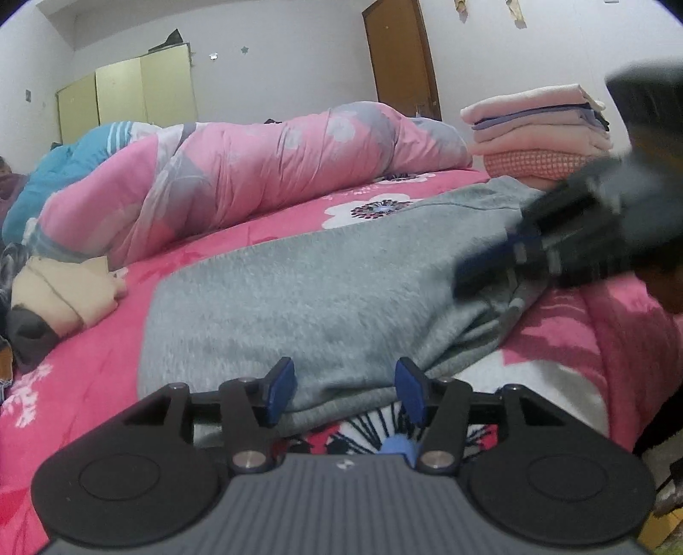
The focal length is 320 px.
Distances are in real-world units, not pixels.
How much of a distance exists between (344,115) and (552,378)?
2.908 feet

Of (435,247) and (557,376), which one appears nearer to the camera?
(557,376)

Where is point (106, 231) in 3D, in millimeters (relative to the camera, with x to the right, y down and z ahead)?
(-474, -124, 496)

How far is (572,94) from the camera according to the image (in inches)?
14.88

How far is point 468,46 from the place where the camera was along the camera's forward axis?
141.1 cm

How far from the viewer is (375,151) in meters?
0.852

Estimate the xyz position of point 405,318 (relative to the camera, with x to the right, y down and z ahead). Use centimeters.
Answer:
(3.2, 1.3, 16.8)

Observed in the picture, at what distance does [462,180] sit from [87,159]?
99.8cm

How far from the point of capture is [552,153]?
1.618 feet

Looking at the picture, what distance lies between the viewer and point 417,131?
0.971 metres

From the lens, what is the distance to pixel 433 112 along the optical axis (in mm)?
1943

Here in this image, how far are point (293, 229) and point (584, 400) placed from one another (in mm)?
508

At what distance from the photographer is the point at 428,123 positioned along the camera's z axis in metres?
1.024

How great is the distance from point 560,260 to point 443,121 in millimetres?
2249

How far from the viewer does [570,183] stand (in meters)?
0.173

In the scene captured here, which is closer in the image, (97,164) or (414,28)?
(97,164)

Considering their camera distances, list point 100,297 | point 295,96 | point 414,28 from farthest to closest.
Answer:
point 295,96
point 414,28
point 100,297

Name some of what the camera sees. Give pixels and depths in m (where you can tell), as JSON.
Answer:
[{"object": "rolled pink quilt", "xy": [256, 179], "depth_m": 0.650}, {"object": "grey fleece garment", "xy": [299, 299]}, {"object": "blue blanket", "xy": [77, 162]}, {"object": "pink flowered bed cover", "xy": [86, 376], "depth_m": 0.201}]
